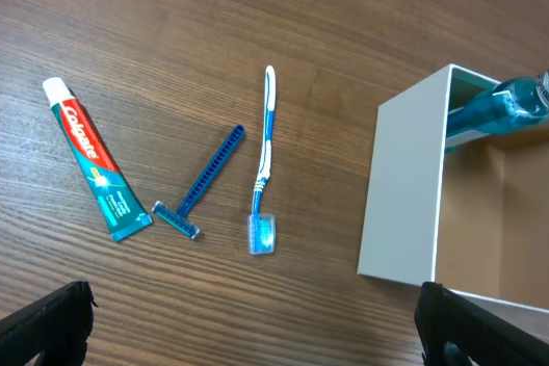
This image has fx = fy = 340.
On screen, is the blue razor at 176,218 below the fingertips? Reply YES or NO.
NO.
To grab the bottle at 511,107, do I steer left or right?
The bottle at 511,107? right.
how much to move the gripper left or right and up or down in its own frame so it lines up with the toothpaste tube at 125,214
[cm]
Shift 11.0 cm left and 7.9 cm down.
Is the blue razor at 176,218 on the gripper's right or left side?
From what I can see, left.
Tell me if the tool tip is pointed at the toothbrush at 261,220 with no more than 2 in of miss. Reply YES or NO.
NO.
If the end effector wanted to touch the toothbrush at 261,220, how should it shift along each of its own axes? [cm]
Go 0.5 cm right, 10.1 cm down and 19.5 cm forward.
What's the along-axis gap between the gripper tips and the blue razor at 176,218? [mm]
178 mm in the pointing direction.
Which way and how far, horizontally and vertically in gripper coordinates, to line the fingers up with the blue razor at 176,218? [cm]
Go 6.9 cm left and 8.8 cm down.
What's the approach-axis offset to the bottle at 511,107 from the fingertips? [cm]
17.5 cm from the fingertips.
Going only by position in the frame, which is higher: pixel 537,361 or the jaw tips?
The jaw tips are higher in the frame.
